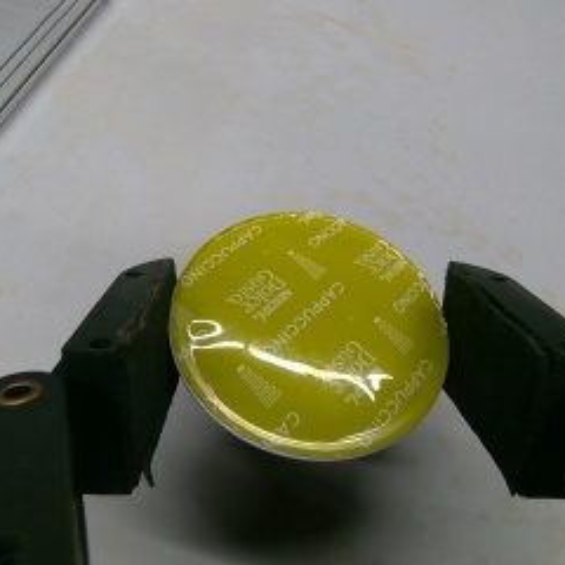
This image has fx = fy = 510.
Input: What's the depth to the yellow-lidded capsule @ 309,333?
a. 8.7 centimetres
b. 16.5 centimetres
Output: a.
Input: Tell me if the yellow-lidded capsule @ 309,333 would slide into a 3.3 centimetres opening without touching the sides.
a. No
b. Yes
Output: a.
